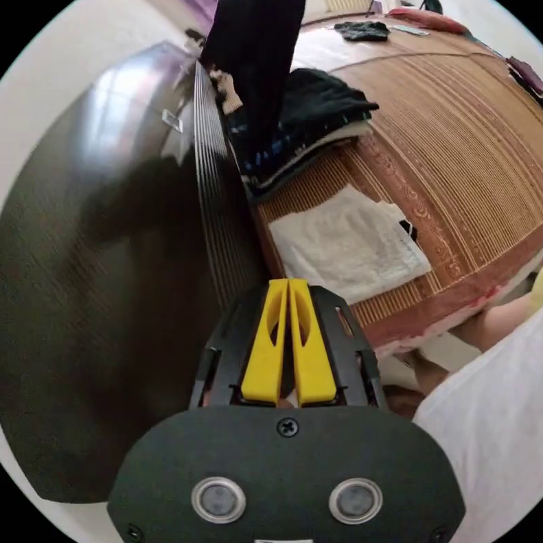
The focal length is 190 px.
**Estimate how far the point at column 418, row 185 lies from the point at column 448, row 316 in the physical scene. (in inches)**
approximately 13.6 inches

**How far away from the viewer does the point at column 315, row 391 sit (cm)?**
approximately 6.0 centimeters

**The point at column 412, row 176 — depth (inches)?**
approximately 15.6 inches

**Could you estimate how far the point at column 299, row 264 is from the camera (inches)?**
approximately 18.9 inches

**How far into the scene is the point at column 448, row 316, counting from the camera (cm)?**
approximately 32.8 centimeters

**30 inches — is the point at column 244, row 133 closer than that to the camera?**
yes

